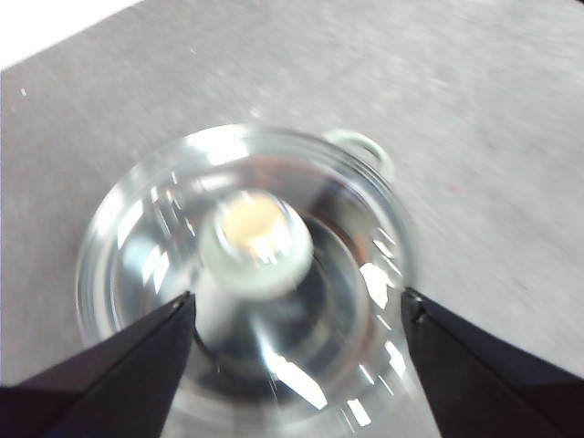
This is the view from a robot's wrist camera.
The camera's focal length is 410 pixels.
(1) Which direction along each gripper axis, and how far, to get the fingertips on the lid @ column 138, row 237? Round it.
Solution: left: 12 cm / down: 5 cm / forward: 18 cm
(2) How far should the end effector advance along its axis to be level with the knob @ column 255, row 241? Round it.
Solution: about 11 cm
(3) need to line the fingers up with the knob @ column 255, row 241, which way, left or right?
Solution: left
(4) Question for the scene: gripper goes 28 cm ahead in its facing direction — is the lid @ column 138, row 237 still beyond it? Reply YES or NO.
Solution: NO
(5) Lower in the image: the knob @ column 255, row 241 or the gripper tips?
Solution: the gripper tips
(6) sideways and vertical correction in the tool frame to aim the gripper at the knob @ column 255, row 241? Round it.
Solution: left: 3 cm / down: 3 cm
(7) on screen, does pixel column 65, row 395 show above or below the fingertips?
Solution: below
